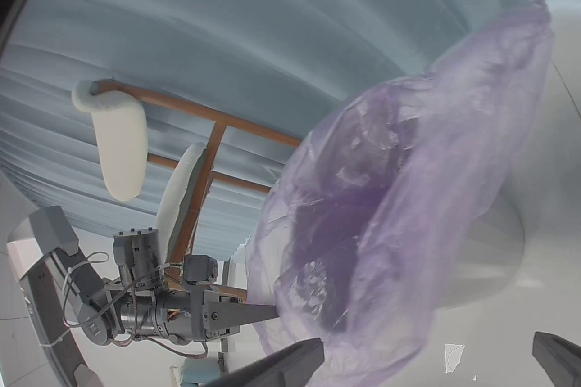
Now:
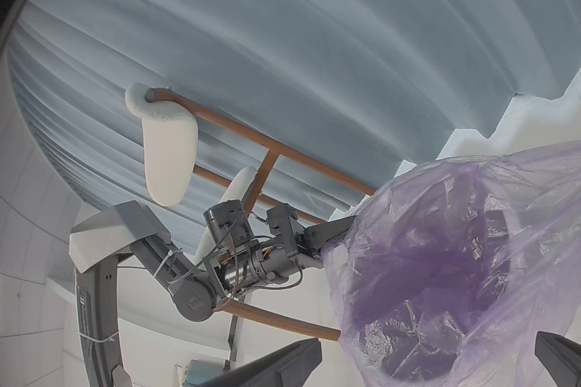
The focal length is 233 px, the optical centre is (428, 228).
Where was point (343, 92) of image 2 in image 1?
[283, 51]
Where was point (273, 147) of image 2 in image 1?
[221, 120]
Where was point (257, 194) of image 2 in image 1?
[208, 173]
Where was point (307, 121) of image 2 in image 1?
[252, 87]
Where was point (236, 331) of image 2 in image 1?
hidden
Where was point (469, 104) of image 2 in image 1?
[415, 47]
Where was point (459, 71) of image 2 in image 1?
[401, 13]
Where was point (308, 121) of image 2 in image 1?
[253, 88]
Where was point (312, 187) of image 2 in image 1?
[269, 158]
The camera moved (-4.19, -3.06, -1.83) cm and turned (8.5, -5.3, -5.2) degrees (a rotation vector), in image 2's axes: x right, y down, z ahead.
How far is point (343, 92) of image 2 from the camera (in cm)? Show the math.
Same point in image 1: (283, 51)
Lens distortion: too large to triangulate
Depth by eye ≈ 44.8 cm
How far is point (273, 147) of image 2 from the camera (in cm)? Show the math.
Same point in image 1: (221, 120)
Lens distortion: too large to triangulate
Depth by eye ≈ 49.0 cm
